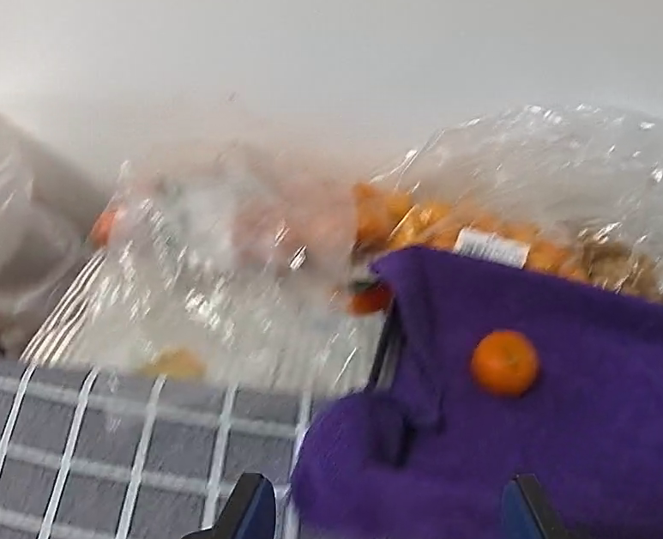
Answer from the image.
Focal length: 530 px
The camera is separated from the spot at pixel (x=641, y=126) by 36.2 centimeters.
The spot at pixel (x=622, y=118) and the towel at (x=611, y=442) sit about 25.3 centimeters from each other.
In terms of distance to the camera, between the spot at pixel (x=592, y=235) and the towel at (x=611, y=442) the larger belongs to the spot at pixel (x=592, y=235).
